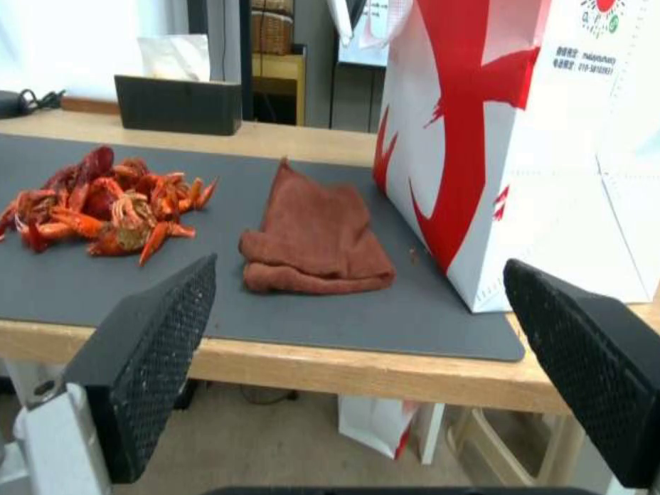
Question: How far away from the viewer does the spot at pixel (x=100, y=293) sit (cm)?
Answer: Somewhere near 27.3 cm.

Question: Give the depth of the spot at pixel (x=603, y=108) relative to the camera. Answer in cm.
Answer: Maybe 24.6 cm.

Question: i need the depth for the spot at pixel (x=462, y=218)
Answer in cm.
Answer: 30.1 cm or so.

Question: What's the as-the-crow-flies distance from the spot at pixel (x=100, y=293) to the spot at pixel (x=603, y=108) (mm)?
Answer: About 391 mm.

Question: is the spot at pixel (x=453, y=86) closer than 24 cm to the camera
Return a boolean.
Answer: False

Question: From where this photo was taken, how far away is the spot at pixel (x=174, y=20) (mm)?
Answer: I'd estimate 924 mm.

